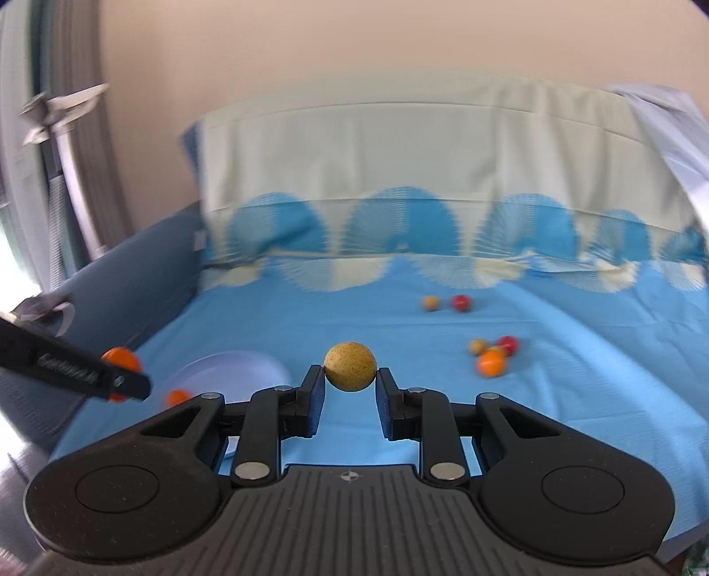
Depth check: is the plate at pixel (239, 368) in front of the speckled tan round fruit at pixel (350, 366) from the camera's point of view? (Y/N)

N

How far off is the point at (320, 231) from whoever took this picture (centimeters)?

73.8 centimeters

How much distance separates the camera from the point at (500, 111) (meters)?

0.591 meters

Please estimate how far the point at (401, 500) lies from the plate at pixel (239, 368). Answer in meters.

0.462 meters

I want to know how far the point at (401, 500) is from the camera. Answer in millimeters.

50 millimeters

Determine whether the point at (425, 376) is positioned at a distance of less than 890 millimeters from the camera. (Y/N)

Y

